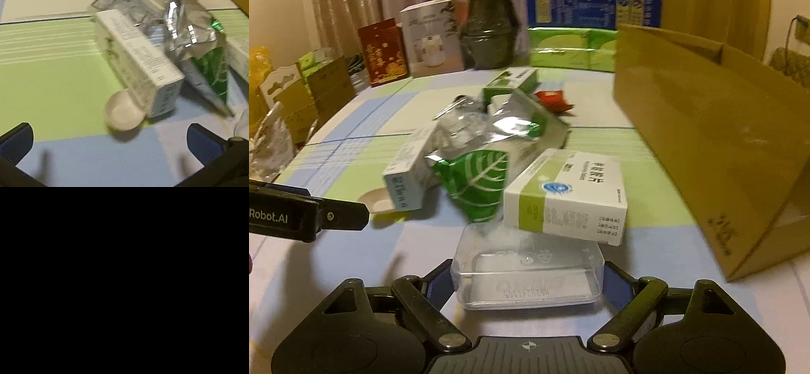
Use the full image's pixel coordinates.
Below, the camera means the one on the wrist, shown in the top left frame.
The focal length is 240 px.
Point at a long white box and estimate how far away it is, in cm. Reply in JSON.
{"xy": [137, 60], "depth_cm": 19.4}
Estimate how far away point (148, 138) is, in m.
0.198
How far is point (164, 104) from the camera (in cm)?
19.2
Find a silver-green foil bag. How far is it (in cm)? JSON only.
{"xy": [193, 43], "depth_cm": 22.7}
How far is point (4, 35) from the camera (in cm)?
27.0
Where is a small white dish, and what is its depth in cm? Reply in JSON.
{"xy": [124, 112], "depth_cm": 21.1}
